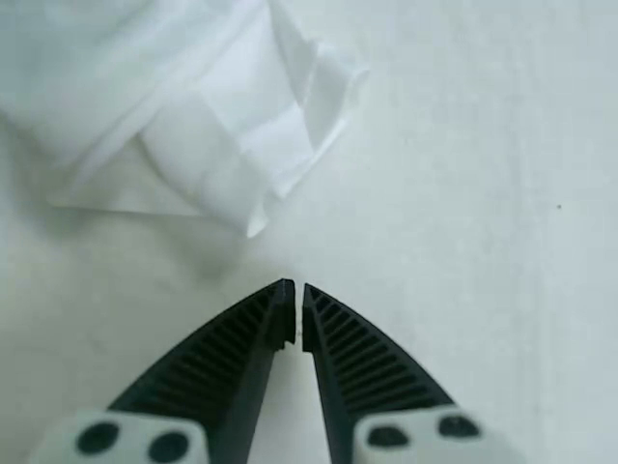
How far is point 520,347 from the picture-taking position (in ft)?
0.444

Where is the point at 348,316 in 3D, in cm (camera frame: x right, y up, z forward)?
(0.8, -2.2, 11.3)

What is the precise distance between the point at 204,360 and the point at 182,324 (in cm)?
4.3

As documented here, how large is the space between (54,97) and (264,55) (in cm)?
6.6

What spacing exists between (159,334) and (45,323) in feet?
0.116

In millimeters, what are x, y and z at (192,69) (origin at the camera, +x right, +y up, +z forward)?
(-40, 52, 139)

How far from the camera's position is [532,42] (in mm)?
143

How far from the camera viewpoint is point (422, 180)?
0.140 metres

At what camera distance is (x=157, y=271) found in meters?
0.138

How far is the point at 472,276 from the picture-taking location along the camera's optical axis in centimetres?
13.7

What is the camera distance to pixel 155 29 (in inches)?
5.48

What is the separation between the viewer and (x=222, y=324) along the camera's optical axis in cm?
10.8

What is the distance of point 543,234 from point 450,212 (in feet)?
0.096

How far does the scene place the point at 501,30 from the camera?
0.471ft

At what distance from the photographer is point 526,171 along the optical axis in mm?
140

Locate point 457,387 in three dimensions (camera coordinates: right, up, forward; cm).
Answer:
(4.3, -4.7, 13.4)

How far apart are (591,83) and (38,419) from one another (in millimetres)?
202

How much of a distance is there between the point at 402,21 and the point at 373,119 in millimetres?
33
